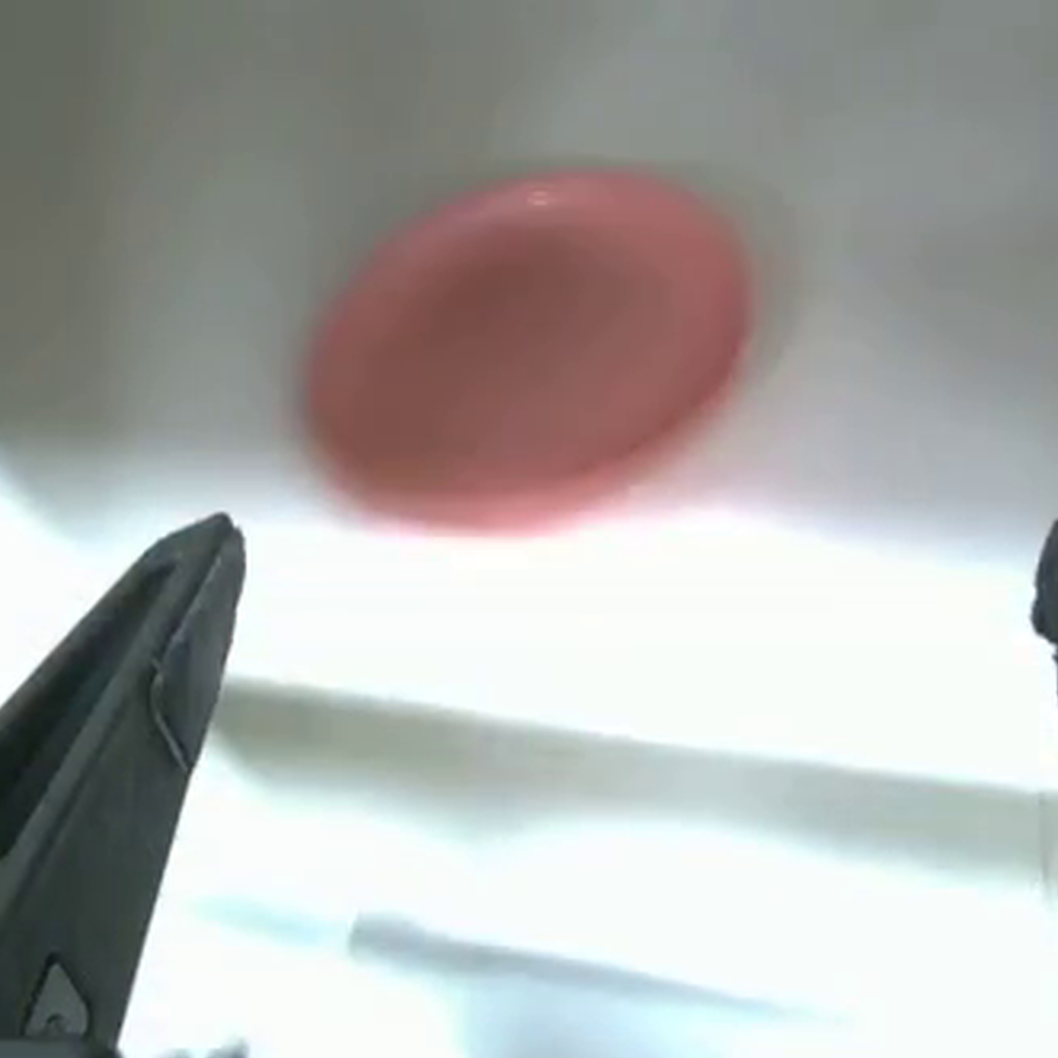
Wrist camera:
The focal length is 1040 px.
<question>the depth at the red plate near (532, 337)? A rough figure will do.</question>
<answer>38 cm</answer>
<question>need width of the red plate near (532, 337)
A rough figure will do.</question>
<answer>17 cm</answer>
